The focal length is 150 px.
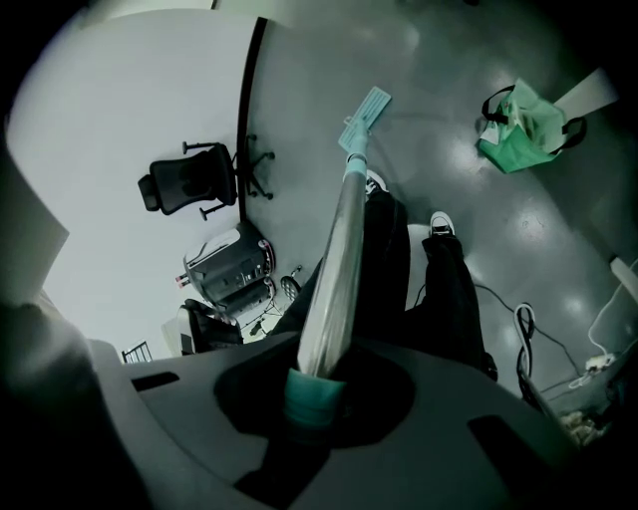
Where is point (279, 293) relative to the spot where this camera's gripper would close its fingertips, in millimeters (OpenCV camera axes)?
(-682, 593, 2394)

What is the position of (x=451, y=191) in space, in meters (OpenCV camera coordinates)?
(0.552, -0.270, 0.485)

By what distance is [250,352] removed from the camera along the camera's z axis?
6.8 centimetres

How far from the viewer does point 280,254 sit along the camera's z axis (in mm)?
1822

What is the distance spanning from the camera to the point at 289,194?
4.032 feet

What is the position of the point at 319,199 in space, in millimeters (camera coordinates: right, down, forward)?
(-1, -401, 1035)

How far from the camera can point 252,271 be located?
185.6cm

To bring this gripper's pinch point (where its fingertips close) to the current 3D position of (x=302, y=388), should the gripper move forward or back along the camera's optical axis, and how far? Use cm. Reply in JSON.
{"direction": "back", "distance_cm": 3.8}

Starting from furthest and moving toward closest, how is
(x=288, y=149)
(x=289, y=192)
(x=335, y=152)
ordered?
(x=289, y=192) > (x=288, y=149) > (x=335, y=152)

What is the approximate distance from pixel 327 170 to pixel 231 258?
1481 mm

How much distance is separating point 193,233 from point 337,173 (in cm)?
186.0

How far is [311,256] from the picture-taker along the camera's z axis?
1393 mm

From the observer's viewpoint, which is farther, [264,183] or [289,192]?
[264,183]

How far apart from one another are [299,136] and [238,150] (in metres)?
0.922

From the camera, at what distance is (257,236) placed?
76.04 inches

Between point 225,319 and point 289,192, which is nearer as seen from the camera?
point 225,319

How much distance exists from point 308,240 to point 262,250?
0.822m

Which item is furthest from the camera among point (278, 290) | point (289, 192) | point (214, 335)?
point (278, 290)

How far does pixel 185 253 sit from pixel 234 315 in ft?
4.104

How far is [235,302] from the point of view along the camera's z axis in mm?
2198

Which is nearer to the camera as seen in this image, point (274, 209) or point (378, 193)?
point (378, 193)

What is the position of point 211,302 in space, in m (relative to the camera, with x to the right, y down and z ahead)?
(-1.350, 0.583, 1.608)

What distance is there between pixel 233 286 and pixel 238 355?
6.665 feet

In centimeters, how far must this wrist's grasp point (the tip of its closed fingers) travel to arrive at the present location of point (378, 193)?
72.3

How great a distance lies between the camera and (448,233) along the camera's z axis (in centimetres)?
51.7

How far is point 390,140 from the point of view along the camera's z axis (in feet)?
1.851

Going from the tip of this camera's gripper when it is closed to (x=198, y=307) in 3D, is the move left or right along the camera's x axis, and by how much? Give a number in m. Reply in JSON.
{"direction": "left", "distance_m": 0.200}
